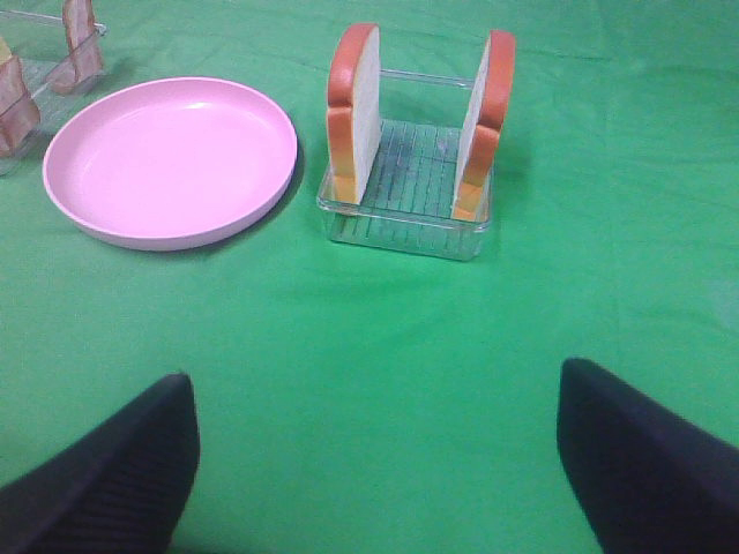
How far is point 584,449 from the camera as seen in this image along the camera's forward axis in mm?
108

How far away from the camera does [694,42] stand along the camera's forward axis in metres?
0.688

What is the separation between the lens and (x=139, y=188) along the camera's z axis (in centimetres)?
49.2

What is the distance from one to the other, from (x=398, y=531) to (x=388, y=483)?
2.7 cm

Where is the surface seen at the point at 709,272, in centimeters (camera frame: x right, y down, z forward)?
(26.8, 1.3, 46.0)

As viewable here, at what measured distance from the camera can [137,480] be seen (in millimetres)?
92

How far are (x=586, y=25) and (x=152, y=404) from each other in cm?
74.0

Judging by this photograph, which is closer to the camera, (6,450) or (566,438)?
(566,438)

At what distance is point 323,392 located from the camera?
0.384m

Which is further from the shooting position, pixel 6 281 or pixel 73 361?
pixel 6 281

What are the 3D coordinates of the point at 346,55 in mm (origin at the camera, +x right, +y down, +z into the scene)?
(-15, -140, 405)

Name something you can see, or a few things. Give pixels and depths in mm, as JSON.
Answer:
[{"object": "bread tray", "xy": [407, 221], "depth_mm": 431}]

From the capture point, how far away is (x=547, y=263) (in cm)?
46.1

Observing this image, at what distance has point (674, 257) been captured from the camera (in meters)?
0.468

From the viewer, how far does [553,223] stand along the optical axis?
1.607ft

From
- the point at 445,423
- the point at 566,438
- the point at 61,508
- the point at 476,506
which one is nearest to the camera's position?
the point at 61,508

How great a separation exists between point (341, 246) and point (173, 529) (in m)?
0.363

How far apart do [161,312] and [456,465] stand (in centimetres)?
23.2
